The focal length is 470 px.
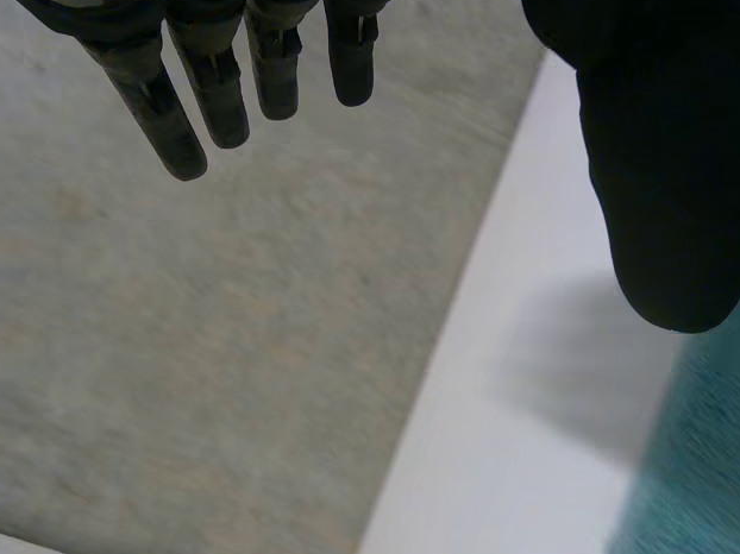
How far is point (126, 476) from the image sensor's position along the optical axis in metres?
0.467

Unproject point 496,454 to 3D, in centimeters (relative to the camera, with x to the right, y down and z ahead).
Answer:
(8.7, 12.2, 31.8)

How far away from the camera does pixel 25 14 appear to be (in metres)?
0.466

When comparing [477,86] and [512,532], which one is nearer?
[512,532]

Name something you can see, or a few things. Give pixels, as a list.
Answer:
- towel (694, 468)

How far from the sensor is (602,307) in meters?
0.276

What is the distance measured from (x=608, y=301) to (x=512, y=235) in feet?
0.561

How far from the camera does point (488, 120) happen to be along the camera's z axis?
531 millimetres

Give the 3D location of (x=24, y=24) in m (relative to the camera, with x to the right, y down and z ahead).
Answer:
(-0.346, -0.254, 0.465)

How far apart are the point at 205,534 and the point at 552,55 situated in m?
0.637

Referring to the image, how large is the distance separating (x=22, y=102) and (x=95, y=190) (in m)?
0.112

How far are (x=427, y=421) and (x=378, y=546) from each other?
129 millimetres

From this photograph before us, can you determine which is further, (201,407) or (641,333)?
(201,407)

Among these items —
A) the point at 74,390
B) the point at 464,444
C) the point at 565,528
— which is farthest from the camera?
the point at 74,390

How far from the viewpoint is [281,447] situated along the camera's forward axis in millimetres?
489

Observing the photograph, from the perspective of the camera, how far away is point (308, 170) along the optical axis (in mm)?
501

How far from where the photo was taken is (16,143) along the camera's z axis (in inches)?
18.14

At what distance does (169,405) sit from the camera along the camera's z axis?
1.556ft
